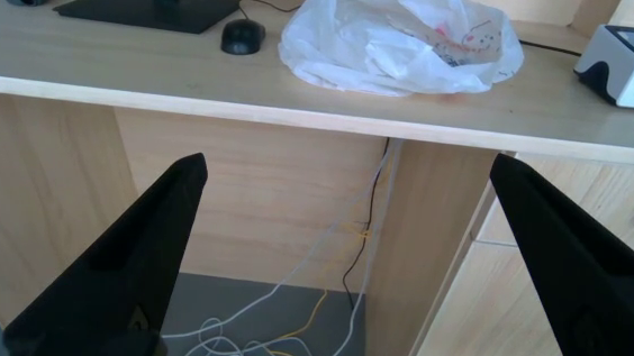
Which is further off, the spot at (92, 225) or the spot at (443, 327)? the spot at (92, 225)
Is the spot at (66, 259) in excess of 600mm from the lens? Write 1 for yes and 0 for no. 1
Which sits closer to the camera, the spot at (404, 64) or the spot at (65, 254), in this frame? the spot at (404, 64)
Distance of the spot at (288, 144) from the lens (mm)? 879mm
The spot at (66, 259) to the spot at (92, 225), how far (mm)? 94mm
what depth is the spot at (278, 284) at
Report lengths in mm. 1187mm
